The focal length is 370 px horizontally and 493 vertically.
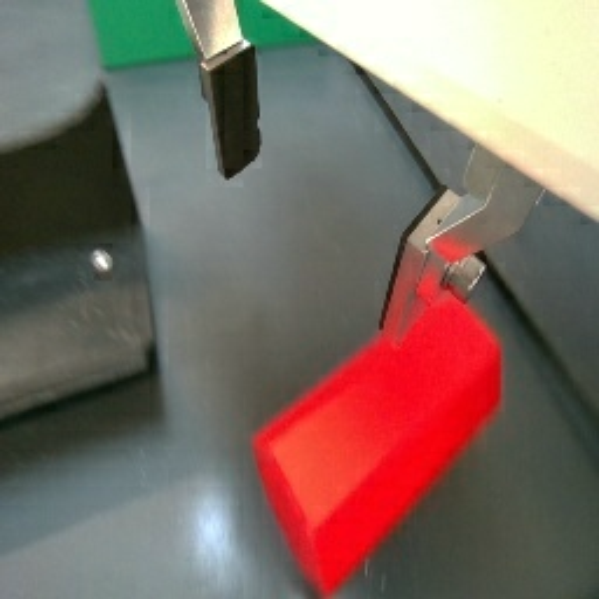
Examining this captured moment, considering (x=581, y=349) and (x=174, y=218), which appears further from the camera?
(x=174, y=218)

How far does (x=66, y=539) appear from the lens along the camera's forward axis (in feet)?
0.489

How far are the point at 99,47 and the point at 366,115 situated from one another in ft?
0.781

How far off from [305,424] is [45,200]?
0.564 feet

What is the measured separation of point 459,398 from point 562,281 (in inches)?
4.24

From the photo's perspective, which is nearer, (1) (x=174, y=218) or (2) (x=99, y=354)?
(2) (x=99, y=354)

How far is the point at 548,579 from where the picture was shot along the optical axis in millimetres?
152

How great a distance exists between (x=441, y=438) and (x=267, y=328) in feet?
0.327

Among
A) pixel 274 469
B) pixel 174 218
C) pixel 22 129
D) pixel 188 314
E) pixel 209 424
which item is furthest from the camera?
pixel 22 129

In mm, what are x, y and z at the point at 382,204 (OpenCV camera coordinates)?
(64, -51, 260)

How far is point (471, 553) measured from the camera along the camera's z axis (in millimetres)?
156

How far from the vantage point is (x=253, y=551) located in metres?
0.151

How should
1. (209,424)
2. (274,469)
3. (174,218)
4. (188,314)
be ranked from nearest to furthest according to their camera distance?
(274,469) → (209,424) → (188,314) → (174,218)

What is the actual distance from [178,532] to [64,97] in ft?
0.953

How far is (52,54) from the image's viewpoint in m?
0.336

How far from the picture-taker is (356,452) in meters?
0.127

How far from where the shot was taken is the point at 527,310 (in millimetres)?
210

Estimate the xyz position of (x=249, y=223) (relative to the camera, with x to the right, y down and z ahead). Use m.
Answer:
(-0.029, -0.038, 0.244)

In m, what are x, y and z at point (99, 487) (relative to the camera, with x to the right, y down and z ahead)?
(-0.085, 0.062, 0.159)

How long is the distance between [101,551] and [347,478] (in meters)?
0.105

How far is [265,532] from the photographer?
0.155 meters

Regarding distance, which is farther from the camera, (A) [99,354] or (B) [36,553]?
(A) [99,354]

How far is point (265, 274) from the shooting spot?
0.223 metres
